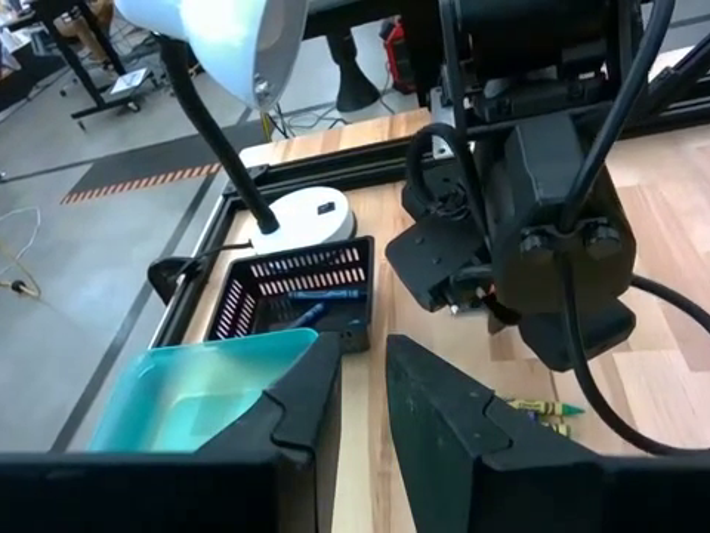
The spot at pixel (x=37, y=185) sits 329.3 centimeters from the camera.
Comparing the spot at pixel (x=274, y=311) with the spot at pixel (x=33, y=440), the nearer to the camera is the spot at pixel (x=274, y=311).
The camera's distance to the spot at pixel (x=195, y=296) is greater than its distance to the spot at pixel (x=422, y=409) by 46.9 centimeters.
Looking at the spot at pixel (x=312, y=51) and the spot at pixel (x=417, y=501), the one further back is the spot at pixel (x=312, y=51).
